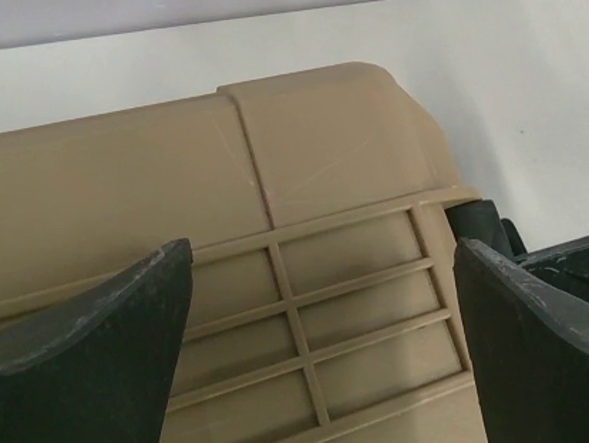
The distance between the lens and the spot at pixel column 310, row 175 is 17.5cm.
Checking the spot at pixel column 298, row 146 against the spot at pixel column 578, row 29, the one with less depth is the spot at pixel column 298, row 146.
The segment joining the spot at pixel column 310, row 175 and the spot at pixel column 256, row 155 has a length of 1.8cm.
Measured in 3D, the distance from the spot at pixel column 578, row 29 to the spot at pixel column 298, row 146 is 43.1cm.
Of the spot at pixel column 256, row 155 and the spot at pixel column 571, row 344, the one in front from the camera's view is the spot at pixel column 571, row 344.
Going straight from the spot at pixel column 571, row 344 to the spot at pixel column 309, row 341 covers 9.0cm.
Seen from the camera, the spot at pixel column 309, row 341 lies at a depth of 16.0cm.
